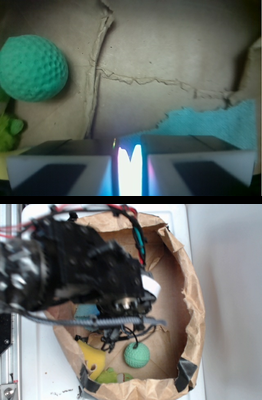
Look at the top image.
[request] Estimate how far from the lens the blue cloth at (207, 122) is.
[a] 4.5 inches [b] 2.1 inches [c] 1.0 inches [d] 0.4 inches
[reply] a
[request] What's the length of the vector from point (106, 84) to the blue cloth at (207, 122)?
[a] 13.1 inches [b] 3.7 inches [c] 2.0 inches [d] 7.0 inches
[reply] b
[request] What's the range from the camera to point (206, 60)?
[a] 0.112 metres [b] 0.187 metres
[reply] a
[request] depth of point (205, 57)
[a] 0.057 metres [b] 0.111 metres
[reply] b
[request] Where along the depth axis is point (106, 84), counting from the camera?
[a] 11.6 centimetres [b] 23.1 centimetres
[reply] a
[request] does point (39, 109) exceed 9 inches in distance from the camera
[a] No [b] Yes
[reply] a
